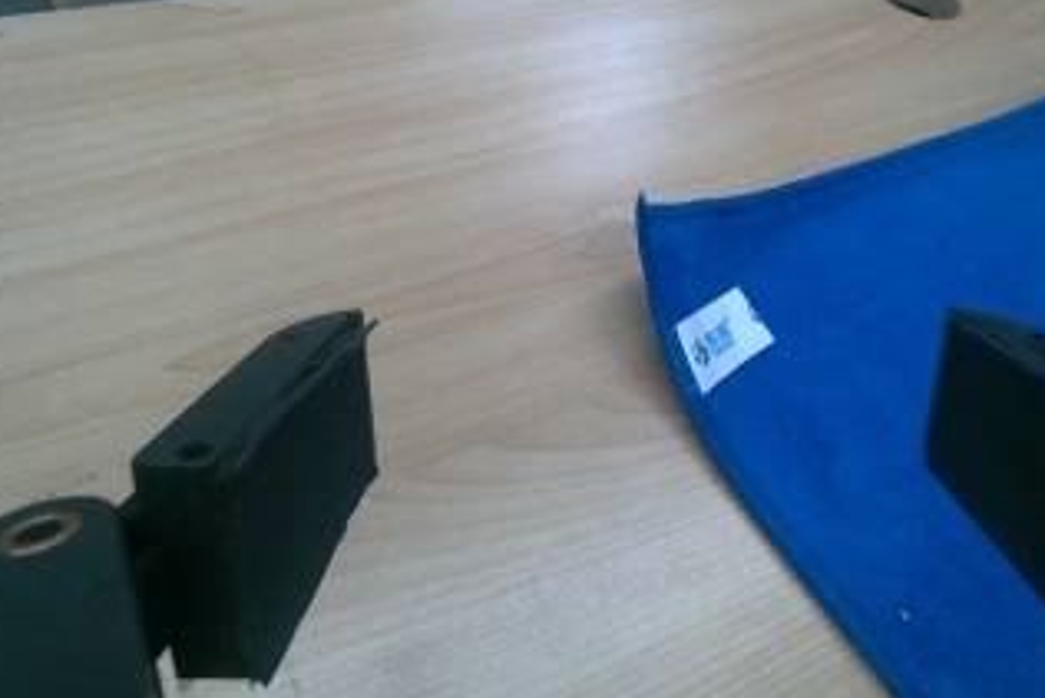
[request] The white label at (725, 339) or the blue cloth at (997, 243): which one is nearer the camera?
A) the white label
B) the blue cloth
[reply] A
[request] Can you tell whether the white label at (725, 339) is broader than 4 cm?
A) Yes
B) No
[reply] B
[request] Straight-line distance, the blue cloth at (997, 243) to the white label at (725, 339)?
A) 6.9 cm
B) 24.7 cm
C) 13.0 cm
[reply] C
